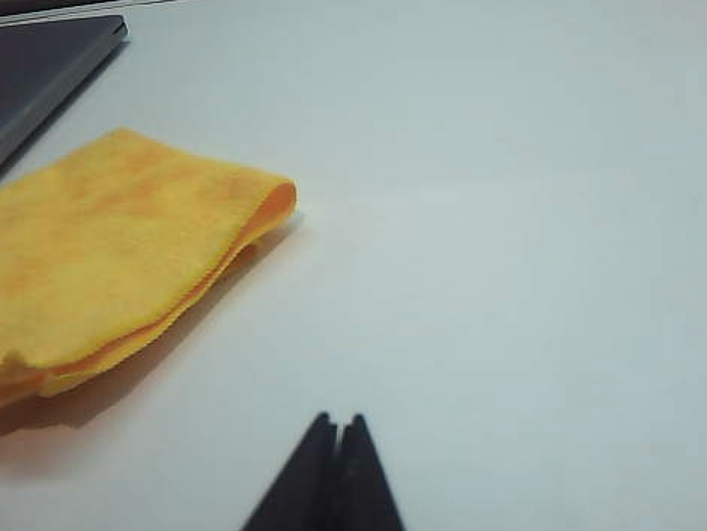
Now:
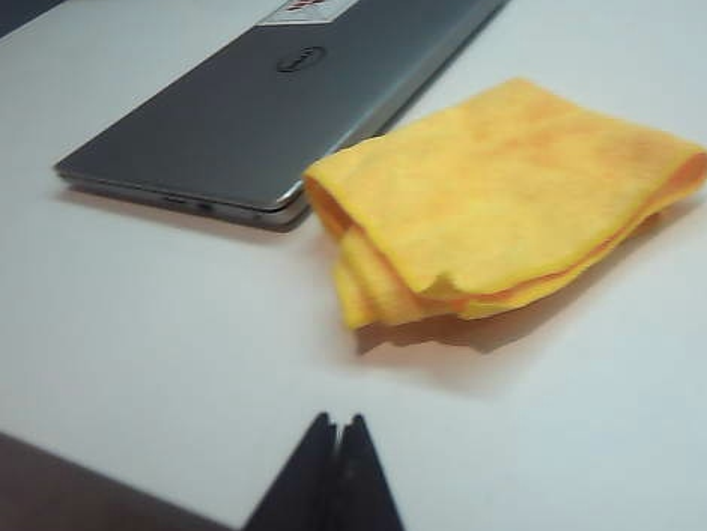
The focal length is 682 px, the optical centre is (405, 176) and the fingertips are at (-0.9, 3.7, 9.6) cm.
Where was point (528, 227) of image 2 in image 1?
[123, 283]
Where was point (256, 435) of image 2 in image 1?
out of view
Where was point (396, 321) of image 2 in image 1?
out of view
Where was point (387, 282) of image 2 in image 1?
out of view
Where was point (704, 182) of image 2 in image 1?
[293, 210]
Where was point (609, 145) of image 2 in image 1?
[208, 186]
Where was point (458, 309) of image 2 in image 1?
[36, 388]
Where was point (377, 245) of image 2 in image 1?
out of view
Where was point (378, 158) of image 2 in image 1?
out of view
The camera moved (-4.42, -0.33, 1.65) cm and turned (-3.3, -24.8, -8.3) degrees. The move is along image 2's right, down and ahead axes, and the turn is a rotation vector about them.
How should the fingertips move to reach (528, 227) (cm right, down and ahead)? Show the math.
Match in image 1: (123, 283)
Lens distortion: small
Corrected for the turn = (123, 283) rotated by (3.3, 24.8, 8.3) degrees = (424, 218)
Disparity in x = 424 - 528 = -104 px
Pixels from centre = 424 - 405 = 19 px
Depth = (focal length * move right - pixels from centre * move ahead) / disparity = (682 * (-4.42) - 19 * 1.65) / (-104) = (-3014.44 - 31.35) / (-104) = -3045.79 / (-104) = 29.3 cm
Right of the camera = (x - centre x) * depth / focal length = (528 - 405) * 29.3 / 682 = 5.3 cm
Down from the camera = (y - centre y) * depth / focal length = (227 - 176) * 29.3 / 682 = 2.2 cm
Offset = (right, down, depth) - fingertips = (5.3, 2.2, 29.3) - (-0.9, 3.7, 9.6) = (6.2, -1.5, 19.7) cm
If I closed now, would that point be between the fingertips? no
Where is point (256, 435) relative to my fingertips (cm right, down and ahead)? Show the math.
Match in image 1: out of view, so can't triangulate
Depth by eye: about 27.4 cm
Right of the camera = (x - centre x) * depth / focal length = (256 - 405) * 27.4 / 682 = -6.0 cm
Down from the camera = (y - centre y) * depth / focal length = (435 - 176) * 27.4 / 682 = 10.4 cm
Offset = (right, down, depth) - fingertips = (-6.0, 10.4, 27.4) - (-0.9, 3.7, 9.6) = (-5.1, 6.7, 17.8) cm
If I closed now, would that point be between the fingertips? no
